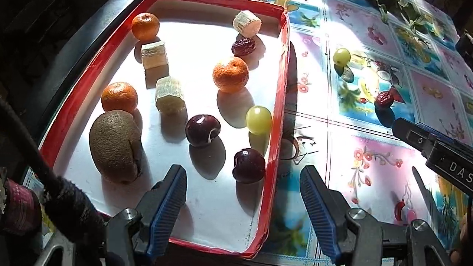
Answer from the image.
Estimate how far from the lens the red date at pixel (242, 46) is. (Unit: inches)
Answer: Roughly 9.9 inches
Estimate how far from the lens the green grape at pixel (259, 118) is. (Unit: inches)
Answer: Roughly 7.8 inches
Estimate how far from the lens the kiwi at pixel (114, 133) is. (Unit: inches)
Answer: Roughly 6.0 inches
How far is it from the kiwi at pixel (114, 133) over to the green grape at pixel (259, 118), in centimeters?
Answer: Roughly 11.9 centimeters
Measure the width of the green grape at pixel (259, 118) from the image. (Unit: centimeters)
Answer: Roughly 2.3 centimeters
